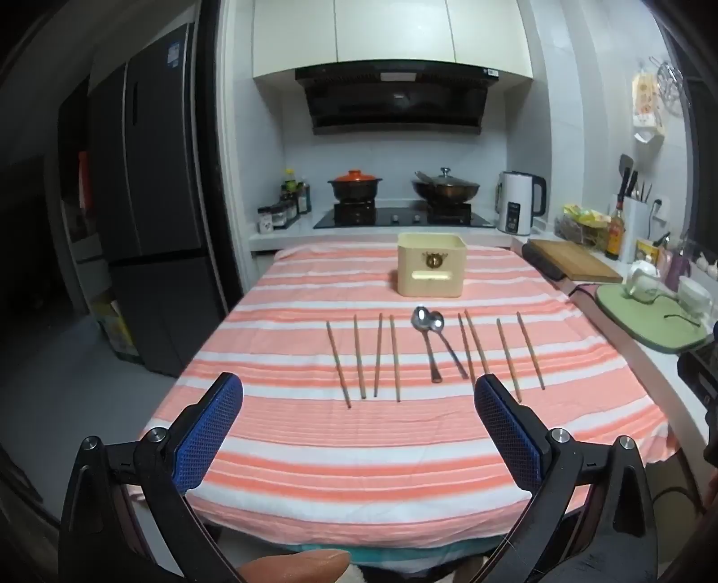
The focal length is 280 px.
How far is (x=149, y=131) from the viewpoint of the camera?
777 mm

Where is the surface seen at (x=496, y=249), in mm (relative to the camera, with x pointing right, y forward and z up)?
(528, 937, 176)

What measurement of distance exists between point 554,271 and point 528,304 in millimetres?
170

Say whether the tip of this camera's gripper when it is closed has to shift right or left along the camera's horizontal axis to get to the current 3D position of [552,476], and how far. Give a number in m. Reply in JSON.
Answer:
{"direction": "right", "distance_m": 0.051}

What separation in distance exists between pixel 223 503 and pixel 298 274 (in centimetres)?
67.3

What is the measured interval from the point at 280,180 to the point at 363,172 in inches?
18.05

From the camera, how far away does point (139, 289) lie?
1134mm

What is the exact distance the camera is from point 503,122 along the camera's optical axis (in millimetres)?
1187

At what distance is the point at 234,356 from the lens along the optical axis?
1.584 ft

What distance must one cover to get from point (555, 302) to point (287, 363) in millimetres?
639

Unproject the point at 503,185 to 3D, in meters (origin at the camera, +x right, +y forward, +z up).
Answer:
(0.573, 0.911, 0.433)

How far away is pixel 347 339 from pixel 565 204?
3.681ft

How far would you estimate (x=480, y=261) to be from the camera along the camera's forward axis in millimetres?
835

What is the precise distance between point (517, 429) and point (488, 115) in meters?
1.689

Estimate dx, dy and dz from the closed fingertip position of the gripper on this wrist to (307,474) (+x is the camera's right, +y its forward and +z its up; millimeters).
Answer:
(-57, 144, -175)

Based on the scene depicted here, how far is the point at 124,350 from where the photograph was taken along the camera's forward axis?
1.525m

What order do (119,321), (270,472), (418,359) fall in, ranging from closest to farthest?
1. (270,472)
2. (418,359)
3. (119,321)

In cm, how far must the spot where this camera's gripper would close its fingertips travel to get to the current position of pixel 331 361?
34.7

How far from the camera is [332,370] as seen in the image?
1.464 ft

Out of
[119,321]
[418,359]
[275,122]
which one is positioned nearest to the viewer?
[418,359]

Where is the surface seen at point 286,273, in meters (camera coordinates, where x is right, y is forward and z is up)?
(-0.217, 0.834, 0.070)

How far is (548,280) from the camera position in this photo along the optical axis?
67.3 cm

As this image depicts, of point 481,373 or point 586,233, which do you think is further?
point 586,233

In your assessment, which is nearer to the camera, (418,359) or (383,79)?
(418,359)

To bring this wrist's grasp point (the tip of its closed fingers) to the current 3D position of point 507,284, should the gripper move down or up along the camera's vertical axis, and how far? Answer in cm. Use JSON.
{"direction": "up", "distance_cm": 6.7}

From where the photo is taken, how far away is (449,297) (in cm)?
64.5

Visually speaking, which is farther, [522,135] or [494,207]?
[494,207]
